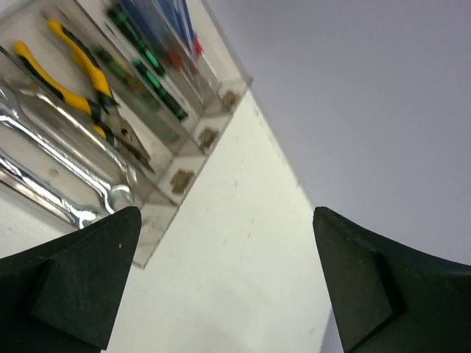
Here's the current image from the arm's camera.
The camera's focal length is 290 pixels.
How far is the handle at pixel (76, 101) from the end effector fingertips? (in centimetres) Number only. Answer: 23.2
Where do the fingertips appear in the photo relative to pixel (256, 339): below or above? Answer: above
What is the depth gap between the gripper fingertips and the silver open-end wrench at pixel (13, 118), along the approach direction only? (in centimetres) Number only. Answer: 13.0
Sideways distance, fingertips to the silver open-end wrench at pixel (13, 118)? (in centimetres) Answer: left 20.2
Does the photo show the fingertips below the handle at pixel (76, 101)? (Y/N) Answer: Y
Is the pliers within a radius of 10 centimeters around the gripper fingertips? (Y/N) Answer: N
